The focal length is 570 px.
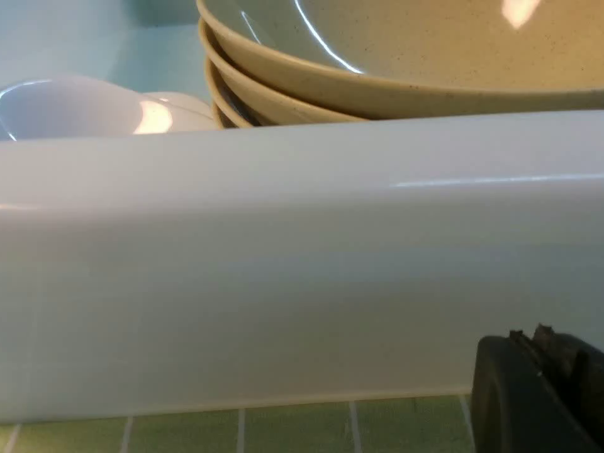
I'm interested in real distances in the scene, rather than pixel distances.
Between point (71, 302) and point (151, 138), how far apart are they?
66mm

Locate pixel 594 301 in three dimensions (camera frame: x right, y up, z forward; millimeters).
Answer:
(102, -26, 197)

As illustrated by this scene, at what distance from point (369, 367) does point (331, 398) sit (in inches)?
1.23

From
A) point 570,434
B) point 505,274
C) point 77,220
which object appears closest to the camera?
point 570,434

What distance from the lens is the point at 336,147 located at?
14.2 centimetres

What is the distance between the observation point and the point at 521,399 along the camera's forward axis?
9.1 cm

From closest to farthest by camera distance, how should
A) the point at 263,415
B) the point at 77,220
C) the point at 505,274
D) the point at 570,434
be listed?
the point at 570,434, the point at 77,220, the point at 505,274, the point at 263,415

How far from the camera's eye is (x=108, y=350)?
8.08 inches

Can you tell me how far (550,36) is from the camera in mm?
317

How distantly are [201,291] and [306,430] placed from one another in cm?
9.4

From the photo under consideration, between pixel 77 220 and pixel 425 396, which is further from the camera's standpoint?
pixel 425 396

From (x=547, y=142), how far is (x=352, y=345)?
4.07 inches

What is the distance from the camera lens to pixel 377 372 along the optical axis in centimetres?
23.0

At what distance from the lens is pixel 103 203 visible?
13.0cm

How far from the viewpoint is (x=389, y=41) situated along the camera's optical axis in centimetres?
34.9

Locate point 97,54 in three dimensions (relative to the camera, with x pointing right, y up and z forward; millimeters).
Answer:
(-179, 151, 506)

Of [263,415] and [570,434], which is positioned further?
[263,415]

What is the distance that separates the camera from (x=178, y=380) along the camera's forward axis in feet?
0.74

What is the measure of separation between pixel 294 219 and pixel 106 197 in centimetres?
4.3

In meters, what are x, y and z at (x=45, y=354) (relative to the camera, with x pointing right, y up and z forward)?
(-0.091, -0.046, 0.205)

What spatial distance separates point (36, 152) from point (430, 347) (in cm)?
15.1

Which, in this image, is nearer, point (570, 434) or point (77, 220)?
point (570, 434)

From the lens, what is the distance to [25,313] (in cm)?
18.3
